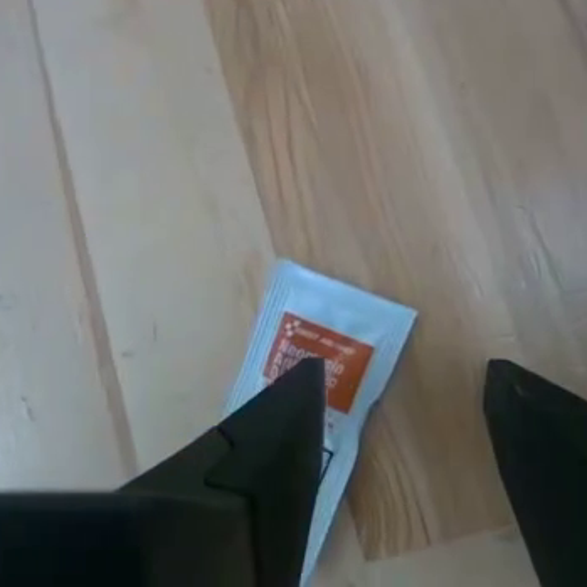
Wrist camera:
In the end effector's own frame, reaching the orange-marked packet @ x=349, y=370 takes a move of 0.012 meters left, 0.001 meters up and 0.002 meters forward.
